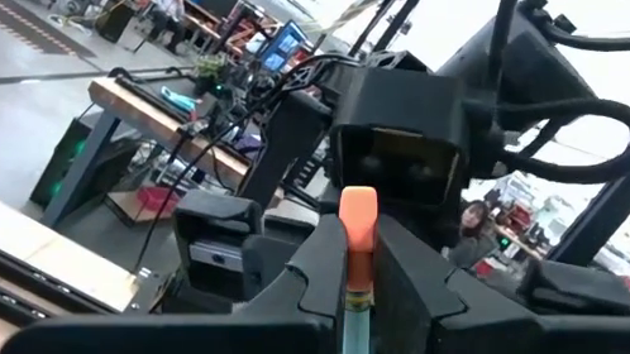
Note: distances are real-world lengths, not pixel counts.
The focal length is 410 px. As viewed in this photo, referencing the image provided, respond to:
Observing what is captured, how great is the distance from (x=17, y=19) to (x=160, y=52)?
1483mm

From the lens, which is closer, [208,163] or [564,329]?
[564,329]

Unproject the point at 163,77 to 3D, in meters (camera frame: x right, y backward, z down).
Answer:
(-0.694, -1.890, -0.457)

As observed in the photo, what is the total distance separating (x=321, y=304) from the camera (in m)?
0.063

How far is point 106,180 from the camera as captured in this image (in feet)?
6.338

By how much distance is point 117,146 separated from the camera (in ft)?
5.584

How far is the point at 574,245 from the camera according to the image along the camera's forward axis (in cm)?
48.8

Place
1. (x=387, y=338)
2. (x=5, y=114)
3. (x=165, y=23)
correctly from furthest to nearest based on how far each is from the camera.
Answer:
(x=165, y=23), (x=5, y=114), (x=387, y=338)

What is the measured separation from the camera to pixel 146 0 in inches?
191.70

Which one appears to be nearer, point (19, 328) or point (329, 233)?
point (329, 233)

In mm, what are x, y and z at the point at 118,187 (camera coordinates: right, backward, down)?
(-998, -2110, 54)

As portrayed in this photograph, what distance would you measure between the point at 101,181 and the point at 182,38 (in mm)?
3504

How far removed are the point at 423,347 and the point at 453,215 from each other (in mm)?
134

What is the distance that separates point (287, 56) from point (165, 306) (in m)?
2.278

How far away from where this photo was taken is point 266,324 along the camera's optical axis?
3.6cm

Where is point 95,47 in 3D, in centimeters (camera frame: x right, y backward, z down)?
(-254.6, -476.8, -150.7)

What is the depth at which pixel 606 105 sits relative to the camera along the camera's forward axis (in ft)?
0.646

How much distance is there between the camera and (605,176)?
0.167 metres

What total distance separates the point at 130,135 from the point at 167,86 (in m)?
0.259

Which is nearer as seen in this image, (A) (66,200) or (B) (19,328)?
(B) (19,328)

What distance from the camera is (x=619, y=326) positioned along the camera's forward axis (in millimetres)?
35

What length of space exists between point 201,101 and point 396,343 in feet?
5.291

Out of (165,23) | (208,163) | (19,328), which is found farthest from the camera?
(165,23)
